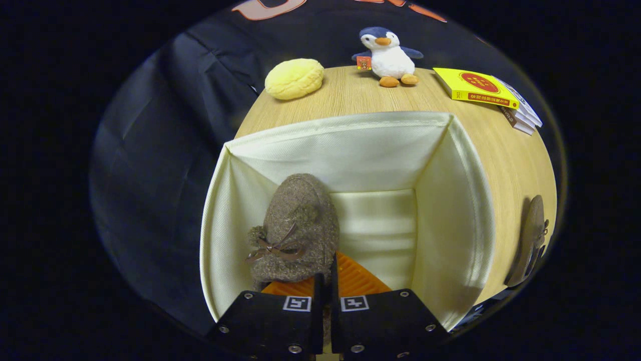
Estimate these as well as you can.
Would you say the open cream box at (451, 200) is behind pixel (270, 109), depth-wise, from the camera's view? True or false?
False

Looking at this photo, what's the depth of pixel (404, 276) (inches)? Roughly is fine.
7 in, roughly.

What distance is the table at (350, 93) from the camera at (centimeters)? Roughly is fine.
Roughly 35 cm from the viewpoint.

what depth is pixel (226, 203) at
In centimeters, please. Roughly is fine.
The depth is 13 cm.

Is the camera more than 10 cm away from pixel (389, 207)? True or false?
True

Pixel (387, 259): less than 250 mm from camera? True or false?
True

